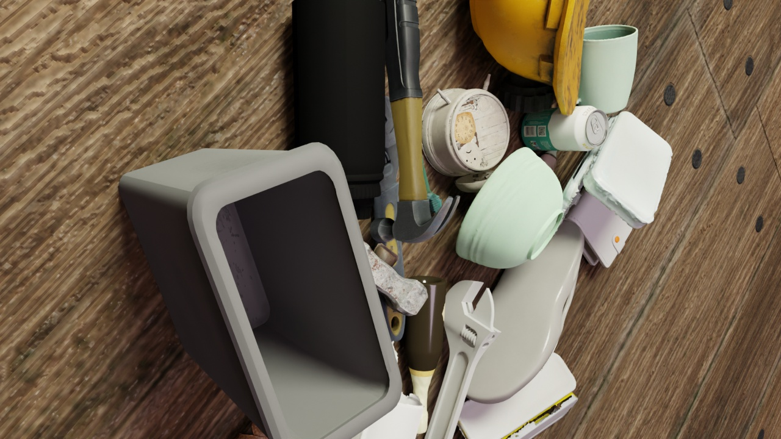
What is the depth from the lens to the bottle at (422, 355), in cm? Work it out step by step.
Opposite edges: (440, 278), (418, 434)
Physical size across the line of sight ≈ 18.4 cm
Apparent size = √((440 - 418)² + (434 - 278)²) = 158 px
Focal length ≈ 560 px
Depth = focal length × physical size / apparent size = 560 × 18.4 / 158 = 65.2 cm
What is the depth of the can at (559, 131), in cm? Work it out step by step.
Opposite edges: (520, 128), (608, 128)
Physical size across the line of sight ≈ 11.1 cm
Apparent size = 608 - 520 = 88 px
Depth = focal length × physical size / apparent size = 560 × 11.1 / 88 = 70.6 cm
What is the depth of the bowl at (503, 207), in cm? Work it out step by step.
Opposite edges: (536, 153), (463, 258)
Physical size across the line of sight ≈ 14.9 cm
Apparent size = √((536 - 463)² + (258 - 153)²) = 128 px
Depth = focal length × physical size / apparent size = 560 × 14.9 / 128 = 65.2 cm
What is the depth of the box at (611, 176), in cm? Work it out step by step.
Opposite edges: (565, 211), (669, 145)
Physical size across the line of sight ≈ 16.4 cm
Apparent size = √((669 - 565)² + (211 - 145)²) = 123 px
Depth = focal length × physical size / apparent size = 560 × 16.4 / 123 = 74.7 cm
